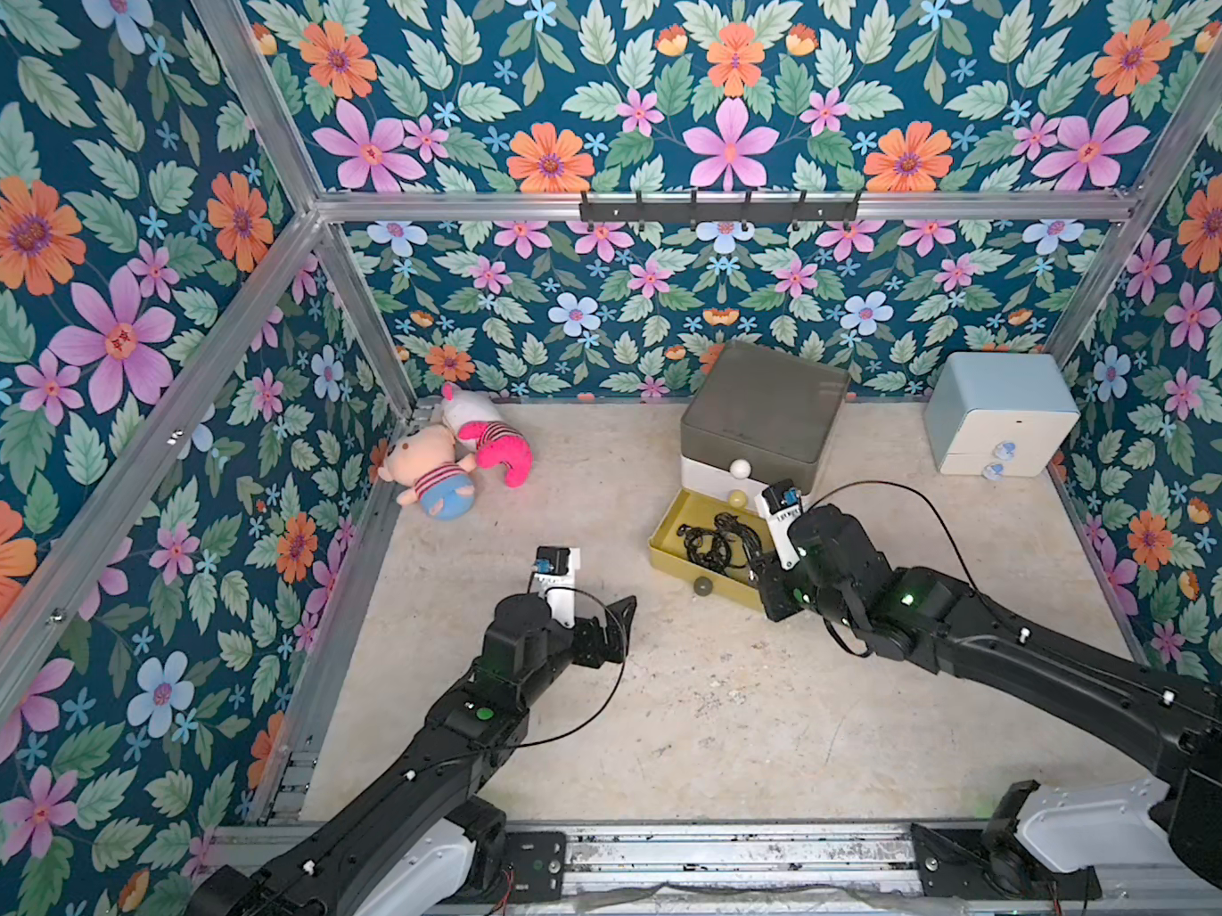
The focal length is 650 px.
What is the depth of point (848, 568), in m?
0.599
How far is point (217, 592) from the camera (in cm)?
79.8
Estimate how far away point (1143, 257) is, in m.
0.972
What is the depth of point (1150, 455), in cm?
96.0
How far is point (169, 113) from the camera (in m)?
0.712
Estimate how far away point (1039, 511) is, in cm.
109.1
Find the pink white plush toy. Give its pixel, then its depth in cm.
(478, 422), 105.8 cm
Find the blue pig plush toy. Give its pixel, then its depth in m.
(422, 456), 1.053 m
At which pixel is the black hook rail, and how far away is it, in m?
(746, 212), 0.939 m
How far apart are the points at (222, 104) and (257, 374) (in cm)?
32.7
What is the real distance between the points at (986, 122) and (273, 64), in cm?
92.1
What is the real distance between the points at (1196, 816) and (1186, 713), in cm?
6.4
